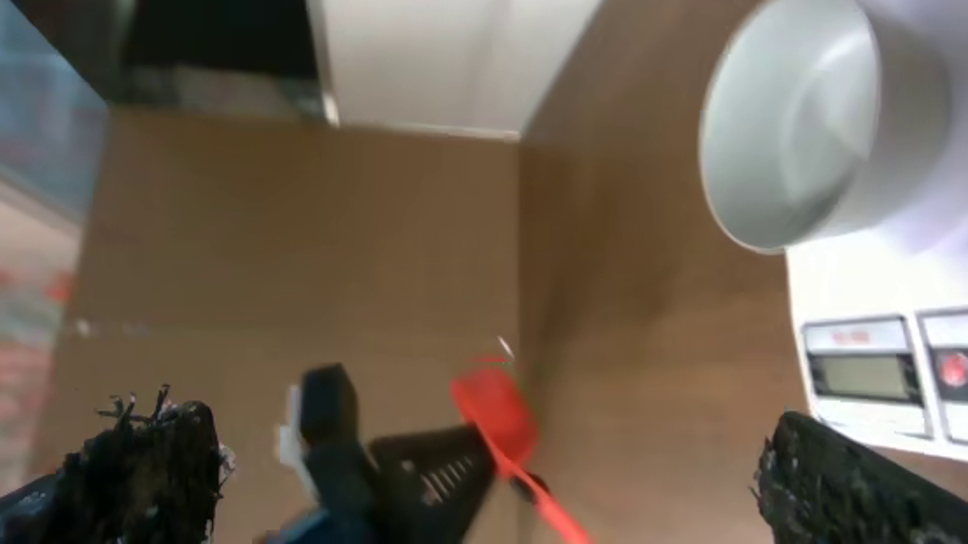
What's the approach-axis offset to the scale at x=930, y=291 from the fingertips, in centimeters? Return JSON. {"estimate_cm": 14.4}
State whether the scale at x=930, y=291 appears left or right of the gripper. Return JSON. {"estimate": "right"}
